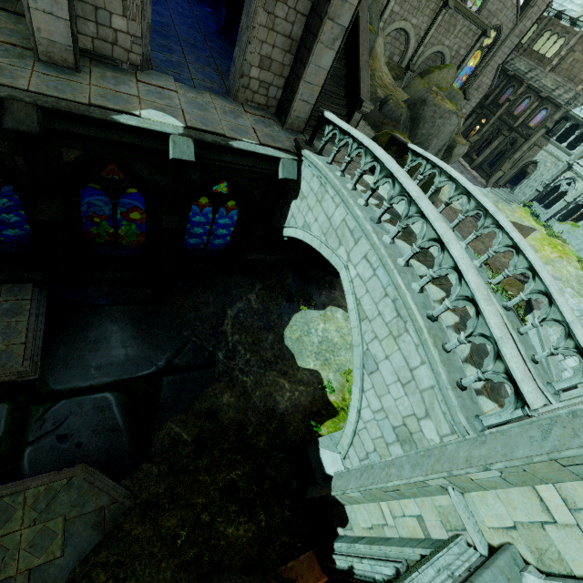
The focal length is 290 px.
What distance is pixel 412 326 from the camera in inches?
236

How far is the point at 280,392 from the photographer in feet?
36.3

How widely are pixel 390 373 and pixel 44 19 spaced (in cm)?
1100

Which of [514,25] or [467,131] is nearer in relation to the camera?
[514,25]

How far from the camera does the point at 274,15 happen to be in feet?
27.6

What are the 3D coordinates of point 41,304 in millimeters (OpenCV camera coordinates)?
(-8323, 440, 9703)

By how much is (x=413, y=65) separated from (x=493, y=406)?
101 feet

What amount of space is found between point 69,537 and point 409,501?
7849 millimetres

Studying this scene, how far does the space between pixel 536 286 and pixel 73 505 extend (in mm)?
12466

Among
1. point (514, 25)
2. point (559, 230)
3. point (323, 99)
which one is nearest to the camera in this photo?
point (323, 99)

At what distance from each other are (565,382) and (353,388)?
4.68 meters

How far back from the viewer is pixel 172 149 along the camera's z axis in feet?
24.6

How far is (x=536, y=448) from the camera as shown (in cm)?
383

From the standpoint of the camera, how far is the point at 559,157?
32125 millimetres

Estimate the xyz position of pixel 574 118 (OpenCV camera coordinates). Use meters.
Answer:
(29.11, -17.77, 30.00)

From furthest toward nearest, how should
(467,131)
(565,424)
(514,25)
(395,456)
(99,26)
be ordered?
1. (467,131)
2. (514,25)
3. (99,26)
4. (395,456)
5. (565,424)

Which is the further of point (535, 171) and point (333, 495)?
point (535, 171)

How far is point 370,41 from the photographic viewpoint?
1450 centimetres

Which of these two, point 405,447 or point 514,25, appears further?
point 514,25

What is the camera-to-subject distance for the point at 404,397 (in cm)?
637

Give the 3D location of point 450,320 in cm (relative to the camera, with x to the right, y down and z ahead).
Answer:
(368, 66, 674)

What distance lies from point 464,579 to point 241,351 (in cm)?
880

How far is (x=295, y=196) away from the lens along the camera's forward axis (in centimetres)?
993
